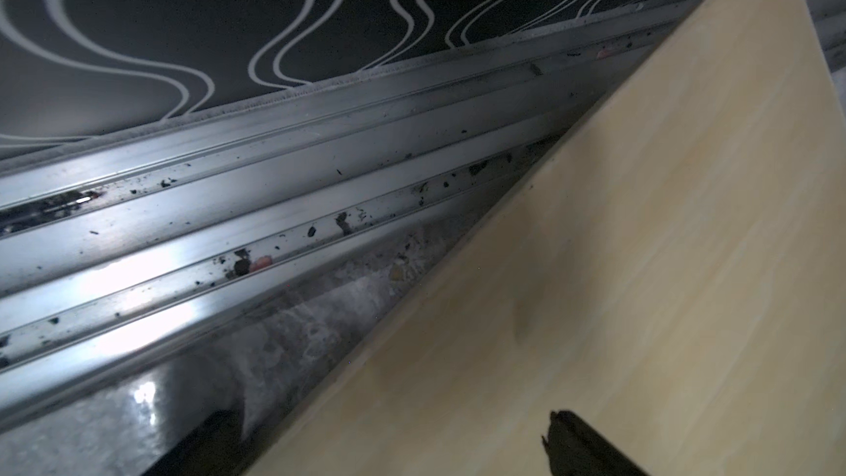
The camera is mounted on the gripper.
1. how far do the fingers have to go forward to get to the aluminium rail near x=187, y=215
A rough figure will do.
5 cm
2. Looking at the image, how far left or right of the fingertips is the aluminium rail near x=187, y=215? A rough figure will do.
Left: 8 cm
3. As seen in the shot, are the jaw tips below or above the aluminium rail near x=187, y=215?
Below
